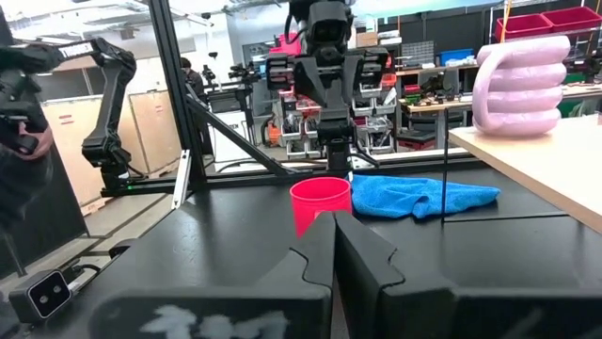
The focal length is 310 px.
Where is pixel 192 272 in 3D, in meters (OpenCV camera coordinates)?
(-0.161, 0.150, 0.442)

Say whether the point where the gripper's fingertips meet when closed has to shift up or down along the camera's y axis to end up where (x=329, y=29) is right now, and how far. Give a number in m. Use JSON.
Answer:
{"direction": "up", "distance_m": 0.220}

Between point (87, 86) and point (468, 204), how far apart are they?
4.285 metres

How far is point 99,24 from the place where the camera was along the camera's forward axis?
13.176ft

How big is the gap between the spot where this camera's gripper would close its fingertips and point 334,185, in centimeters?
35.2

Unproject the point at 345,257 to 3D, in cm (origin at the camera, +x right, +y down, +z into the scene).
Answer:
(1.1, 2.3, 8.0)

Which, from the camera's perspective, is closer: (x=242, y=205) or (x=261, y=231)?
(x=261, y=231)

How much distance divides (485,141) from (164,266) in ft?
1.578

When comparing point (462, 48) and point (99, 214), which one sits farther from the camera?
point (462, 48)

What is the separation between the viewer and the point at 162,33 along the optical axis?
0.696m

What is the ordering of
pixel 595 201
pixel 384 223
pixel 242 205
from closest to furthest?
pixel 595 201
pixel 384 223
pixel 242 205

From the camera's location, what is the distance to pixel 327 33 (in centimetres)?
44.1

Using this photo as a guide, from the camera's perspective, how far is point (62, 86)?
324.5 centimetres

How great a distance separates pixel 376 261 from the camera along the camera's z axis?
6.6cm

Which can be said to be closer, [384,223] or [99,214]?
[384,223]

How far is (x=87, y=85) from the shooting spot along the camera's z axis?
3.556 metres

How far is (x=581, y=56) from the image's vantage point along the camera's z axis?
9.265 feet

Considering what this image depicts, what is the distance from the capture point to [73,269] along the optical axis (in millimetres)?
440

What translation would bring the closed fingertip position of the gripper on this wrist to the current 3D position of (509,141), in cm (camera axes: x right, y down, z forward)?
(23.0, -5.1, 24.0)

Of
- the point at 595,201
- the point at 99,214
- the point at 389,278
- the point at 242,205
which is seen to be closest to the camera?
the point at 389,278

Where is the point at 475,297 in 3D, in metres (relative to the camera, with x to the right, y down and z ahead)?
(0.019, 0.014, 0.033)

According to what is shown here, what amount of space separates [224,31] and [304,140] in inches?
108.17

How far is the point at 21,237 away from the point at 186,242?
102.94 inches

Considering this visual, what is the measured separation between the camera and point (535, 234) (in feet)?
1.396

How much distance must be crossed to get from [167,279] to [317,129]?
438mm

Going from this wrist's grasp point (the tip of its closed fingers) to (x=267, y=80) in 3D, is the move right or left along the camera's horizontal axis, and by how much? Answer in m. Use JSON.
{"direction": "left", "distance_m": 0.062}

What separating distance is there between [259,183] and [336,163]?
0.672 feet
